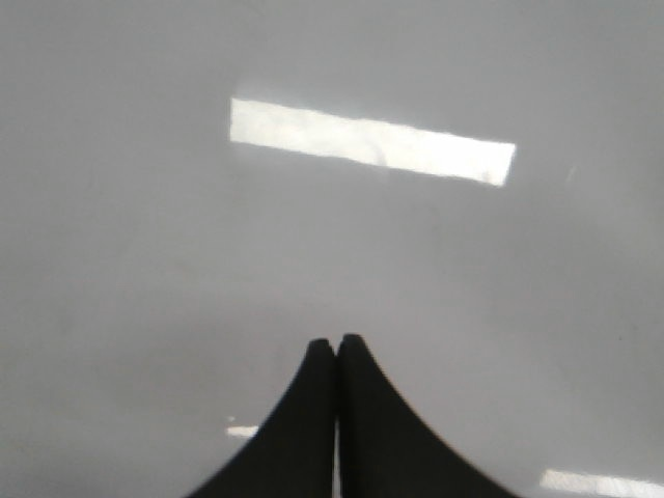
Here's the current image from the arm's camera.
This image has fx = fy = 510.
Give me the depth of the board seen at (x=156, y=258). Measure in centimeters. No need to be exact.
19 cm.
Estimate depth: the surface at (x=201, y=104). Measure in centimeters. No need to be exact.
21 cm.
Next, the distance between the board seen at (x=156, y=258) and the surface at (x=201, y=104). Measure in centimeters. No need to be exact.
7 cm.
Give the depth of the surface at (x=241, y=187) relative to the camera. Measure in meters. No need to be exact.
0.20 m.
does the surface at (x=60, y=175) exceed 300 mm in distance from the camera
No.
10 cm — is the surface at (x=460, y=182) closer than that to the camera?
No.
